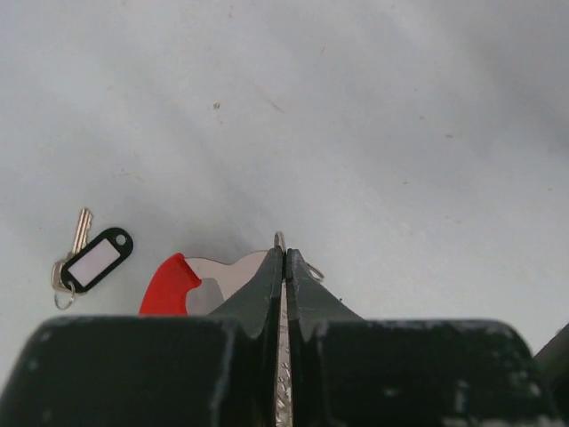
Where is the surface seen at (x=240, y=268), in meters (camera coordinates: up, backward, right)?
(-0.026, -0.178, -0.024)

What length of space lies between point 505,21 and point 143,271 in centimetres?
27.2

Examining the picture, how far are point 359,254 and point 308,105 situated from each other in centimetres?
9.7

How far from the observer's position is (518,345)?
0.03m

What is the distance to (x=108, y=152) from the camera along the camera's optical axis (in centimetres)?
21.3

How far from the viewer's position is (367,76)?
0.701ft

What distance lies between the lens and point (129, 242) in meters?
0.21

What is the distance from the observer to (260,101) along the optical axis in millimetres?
214

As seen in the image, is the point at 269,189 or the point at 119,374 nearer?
the point at 119,374

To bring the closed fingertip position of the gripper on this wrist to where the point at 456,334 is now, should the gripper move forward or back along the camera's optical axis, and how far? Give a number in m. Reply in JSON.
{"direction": "back", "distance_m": 0.116}

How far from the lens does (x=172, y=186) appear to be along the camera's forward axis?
213 mm

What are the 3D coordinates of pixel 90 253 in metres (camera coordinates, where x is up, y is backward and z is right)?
(-0.023, -0.210, -0.120)

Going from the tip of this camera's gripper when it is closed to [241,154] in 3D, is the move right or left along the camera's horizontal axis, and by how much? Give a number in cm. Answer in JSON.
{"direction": "left", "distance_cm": 2.7}

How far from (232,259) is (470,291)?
0.486 ft

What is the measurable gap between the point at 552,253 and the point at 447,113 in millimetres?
109

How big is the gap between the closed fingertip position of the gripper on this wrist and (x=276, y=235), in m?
0.06

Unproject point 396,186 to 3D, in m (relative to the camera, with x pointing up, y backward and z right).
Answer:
(0.018, -0.213, 0.067)

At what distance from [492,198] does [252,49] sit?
0.573ft

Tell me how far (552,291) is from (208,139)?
233mm

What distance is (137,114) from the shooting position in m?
0.21

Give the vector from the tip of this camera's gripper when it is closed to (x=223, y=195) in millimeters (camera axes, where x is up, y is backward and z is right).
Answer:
(31, -64, -37)

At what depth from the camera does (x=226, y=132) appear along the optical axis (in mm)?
213

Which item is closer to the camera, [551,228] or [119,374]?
[119,374]

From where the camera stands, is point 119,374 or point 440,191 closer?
point 119,374

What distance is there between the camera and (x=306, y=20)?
21.4 cm
